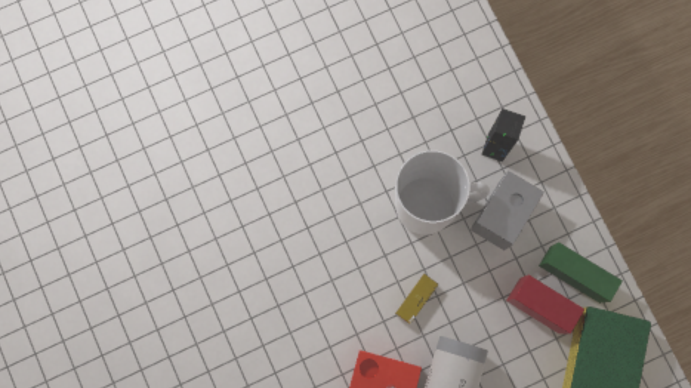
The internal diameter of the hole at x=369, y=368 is 2.2 cm.
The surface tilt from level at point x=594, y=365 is 0°.
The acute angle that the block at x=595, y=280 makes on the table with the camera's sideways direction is 32°.
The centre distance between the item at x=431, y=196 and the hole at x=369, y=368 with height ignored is 19.9 cm.
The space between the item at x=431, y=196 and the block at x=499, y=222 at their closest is 0.5 cm.
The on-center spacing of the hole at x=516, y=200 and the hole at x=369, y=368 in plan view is 24.7 cm.
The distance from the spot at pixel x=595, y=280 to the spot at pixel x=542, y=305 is 6.9 cm.
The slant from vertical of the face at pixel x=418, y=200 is 90°.
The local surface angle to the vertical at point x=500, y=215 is 90°.
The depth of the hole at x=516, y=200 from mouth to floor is 0.6 cm.
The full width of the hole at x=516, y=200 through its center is 1.6 cm.
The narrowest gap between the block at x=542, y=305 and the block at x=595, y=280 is 2.4 cm.
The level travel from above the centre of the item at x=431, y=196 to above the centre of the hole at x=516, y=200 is 9.7 cm.
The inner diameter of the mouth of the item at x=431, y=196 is 7.3 cm.
